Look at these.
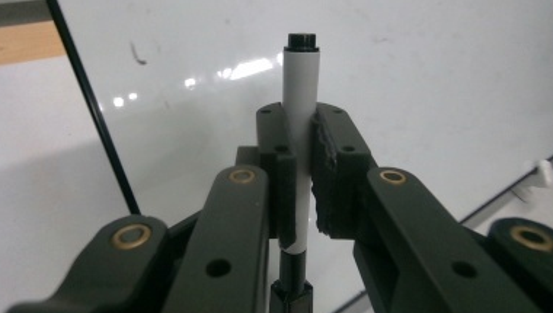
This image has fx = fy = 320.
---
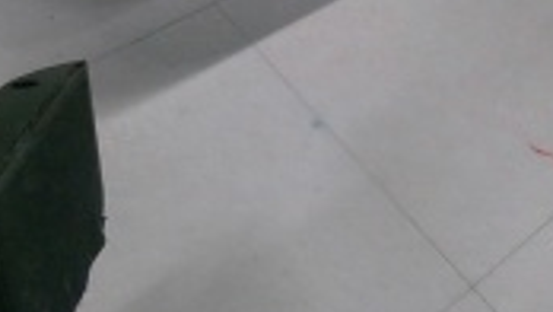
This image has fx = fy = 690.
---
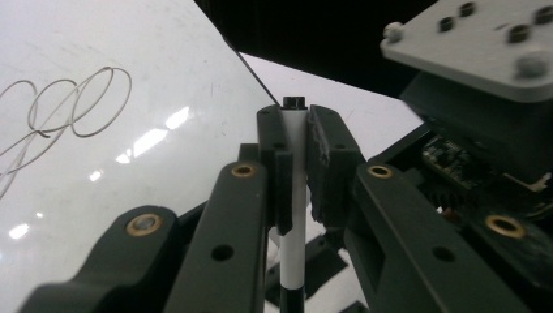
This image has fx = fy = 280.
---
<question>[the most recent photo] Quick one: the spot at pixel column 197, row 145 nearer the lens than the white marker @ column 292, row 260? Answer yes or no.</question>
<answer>no</answer>
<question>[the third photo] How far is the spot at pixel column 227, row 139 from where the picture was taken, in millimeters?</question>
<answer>roughly 231 mm</answer>
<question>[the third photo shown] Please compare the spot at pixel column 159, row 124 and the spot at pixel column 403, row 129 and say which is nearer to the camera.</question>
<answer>the spot at pixel column 159, row 124</answer>
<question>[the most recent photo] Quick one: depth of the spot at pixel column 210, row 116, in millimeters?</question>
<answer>roughly 228 mm</answer>
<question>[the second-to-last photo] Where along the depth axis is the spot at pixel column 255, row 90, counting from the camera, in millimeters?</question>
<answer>roughly 163 mm</answer>
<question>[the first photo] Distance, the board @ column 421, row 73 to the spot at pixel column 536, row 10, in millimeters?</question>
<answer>roughly 147 mm</answer>
